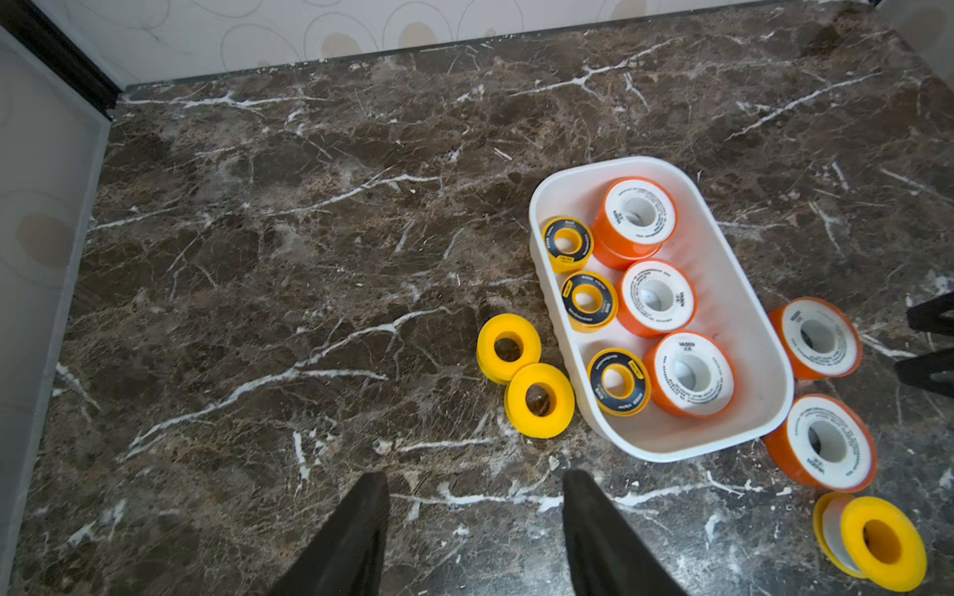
Suppose a tracker confused the two and placed the black-ringed yellow spool at (x=568, y=239) at the orange-rimmed roll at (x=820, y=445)'s location. In the image, is its error toward the right or left?
Right.
Would shoving the orange-rimmed roll leftward bring it closer to the middle of the picture?
Yes.
